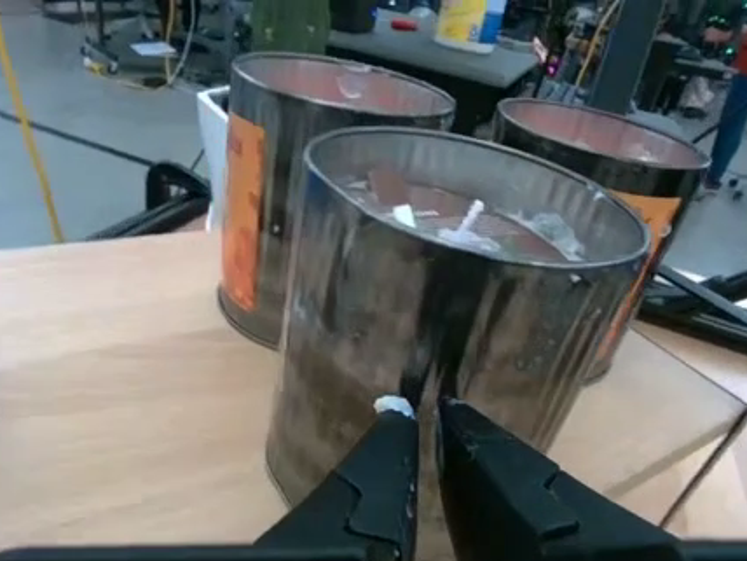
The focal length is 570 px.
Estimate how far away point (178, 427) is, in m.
0.168
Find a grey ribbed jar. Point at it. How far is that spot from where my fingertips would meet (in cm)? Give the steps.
Where the fingertips would meet: pixel (421, 419), depth ≈ 11.0 cm
Grey ribbed jar: pixel (444, 306), depth ≈ 9.9 cm
Ahead = object depth − fingertip depth = 9.9 − 11.0 = -1.1 cm
Right of the fingertips ≈ 0.3 cm
Down from the fingertips ≈ -2.1 cm
Total distance = √(ahead² + right² + down²) = √((-1.1)² + 0.3² + (-2.1)²) = 2.4 cm
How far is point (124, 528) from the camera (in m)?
0.138
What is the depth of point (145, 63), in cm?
397.8
